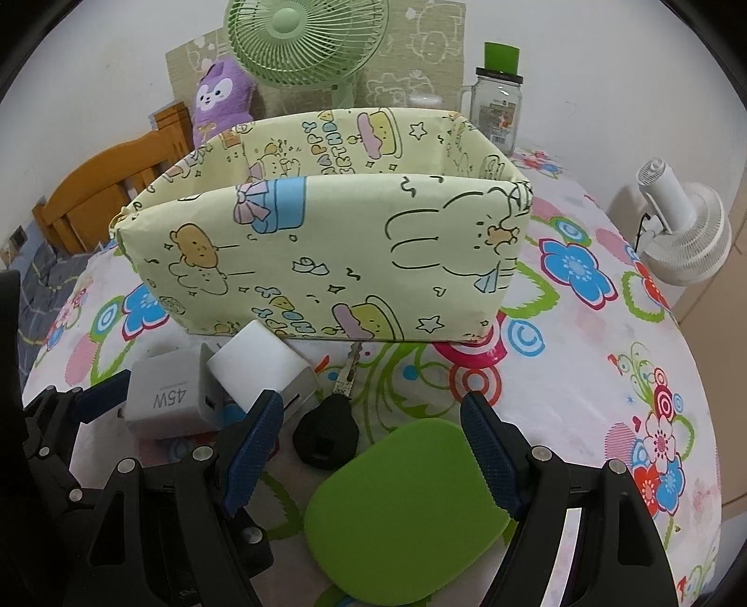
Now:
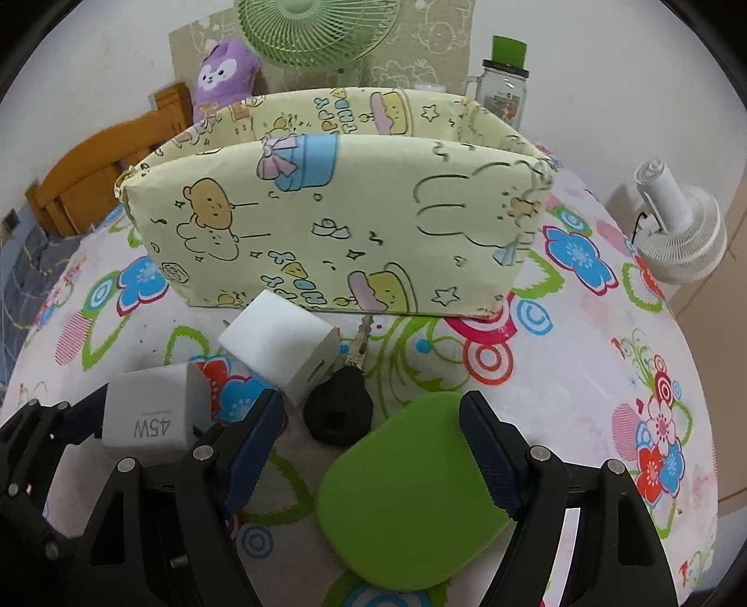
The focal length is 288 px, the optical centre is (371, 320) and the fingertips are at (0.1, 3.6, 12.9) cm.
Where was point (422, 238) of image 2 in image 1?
[399, 272]
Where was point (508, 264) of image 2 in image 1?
[491, 290]
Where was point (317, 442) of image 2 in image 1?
[306, 466]
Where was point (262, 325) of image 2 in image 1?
[245, 357]
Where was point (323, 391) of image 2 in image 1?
[312, 418]
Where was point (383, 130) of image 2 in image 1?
[371, 151]
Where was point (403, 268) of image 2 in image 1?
[384, 300]
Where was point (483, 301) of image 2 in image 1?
[469, 327]
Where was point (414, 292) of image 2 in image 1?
[398, 321]
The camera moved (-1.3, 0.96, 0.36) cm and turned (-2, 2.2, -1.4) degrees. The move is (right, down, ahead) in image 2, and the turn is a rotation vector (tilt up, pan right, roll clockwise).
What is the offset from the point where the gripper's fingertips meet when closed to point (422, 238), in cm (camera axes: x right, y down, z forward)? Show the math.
In image 1: (399, 272)
Lens distortion: small
With the camera's turn undone = (399, 272) rotated by (2, -2.2, 1.4) degrees = (389, 262)
Shift in x = 389 - 422 = -33 px
Pixels from centre = 389 - 371 = 18 px
Depth = (focal length × move right - pixels from centre × move ahead) / shift = (288 × (-1.3) - 18 × 0.36) / (-33) = (-374.4 - 6.48) / (-33) = -380.88 / (-33) = 11.5 cm
Right of the camera = (x - centre x) × depth / focal length = (422 - 371) × 11.5 / 288 = 2.0 cm
Down from the camera = (y - centre y) × depth / focal length = (238 - 320) × 11.5 / 288 = -3.3 cm
Offset = (right, down, depth) - fingertips = (2.0, -3.3, 11.5) - (0.1, 3.6, 12.9) = (1.9, -6.9, -1.4) cm
Between the fingers? no
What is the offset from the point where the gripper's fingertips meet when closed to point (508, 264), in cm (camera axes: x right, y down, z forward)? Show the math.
In image 1: (491, 290)
Lens distortion: too large to triangulate
Depth by eye ≈ 11.8 cm
Right of the camera ≈ 6.2 cm
Down from the camera ≈ -2.5 cm
Offset = (right, down, depth) - fingertips = (6.2, -2.5, 11.8) - (0.1, 3.6, 12.9) = (6.1, -6.1, -1.1) cm
Between the fingers? no
